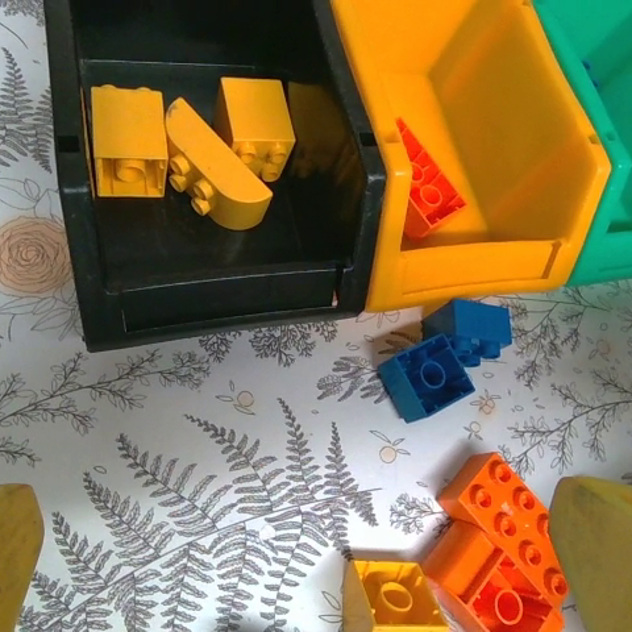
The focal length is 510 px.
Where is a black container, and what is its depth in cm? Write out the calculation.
Pixel: (179, 289)
Edge pixels: (58, 177), (371, 134)
Size in the image = √((371 - 58)² + (177 - 134)²) = 316 px
True size ≈ 11.9 cm
Depth = focal length · true size / size in the image = 510 · 11.9 / 316 = 19.2 cm
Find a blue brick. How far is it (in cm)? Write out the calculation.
Pixel: (425, 378)
Edge pixels: (390, 396), (458, 362)
Size in the image = √((458 - 390)² + (396 - 362)²) = 76 px
True size ≈ 3.7 cm
Depth = focal length · true size / size in the image = 510 · 3.7 / 76 = 24.8 cm
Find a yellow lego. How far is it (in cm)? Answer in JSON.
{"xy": [252, 121], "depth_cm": 24.9}
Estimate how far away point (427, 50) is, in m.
0.319
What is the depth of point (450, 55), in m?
0.318
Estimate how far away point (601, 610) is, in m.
0.080
